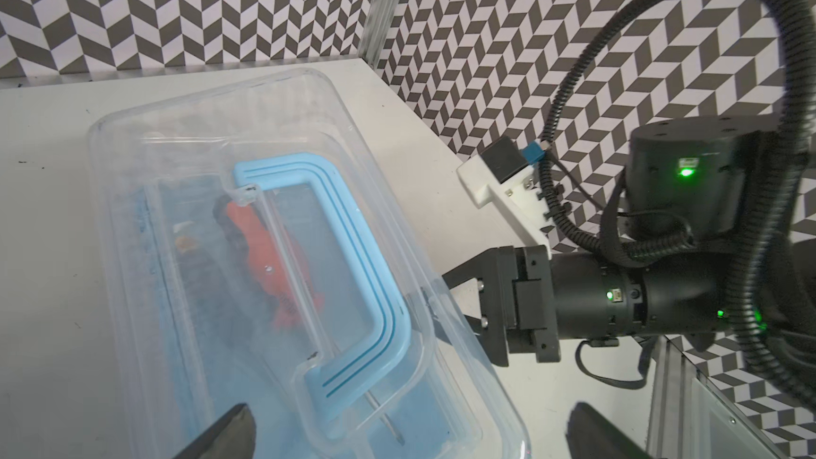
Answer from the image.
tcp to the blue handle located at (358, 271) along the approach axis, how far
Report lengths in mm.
Roughly 81 millimeters.

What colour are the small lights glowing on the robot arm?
Green

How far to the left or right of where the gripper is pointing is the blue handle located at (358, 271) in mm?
Best guess: 15 millimeters to the left.

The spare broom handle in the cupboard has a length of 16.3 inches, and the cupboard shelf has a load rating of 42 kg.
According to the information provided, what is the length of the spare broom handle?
16.3 inches

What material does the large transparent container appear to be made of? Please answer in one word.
Plastic

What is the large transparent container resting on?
A white table

